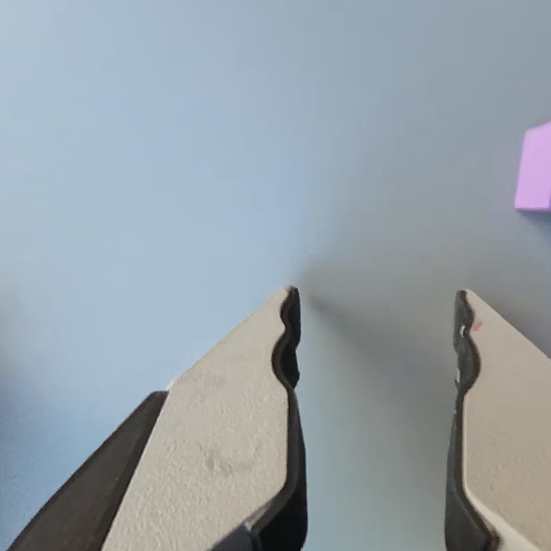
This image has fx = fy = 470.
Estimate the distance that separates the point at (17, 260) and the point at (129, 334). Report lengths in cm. About 3.9 cm.
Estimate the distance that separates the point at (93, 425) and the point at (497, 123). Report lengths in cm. About 17.0 cm.
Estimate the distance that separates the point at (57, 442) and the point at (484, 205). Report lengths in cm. About 16.7 cm.
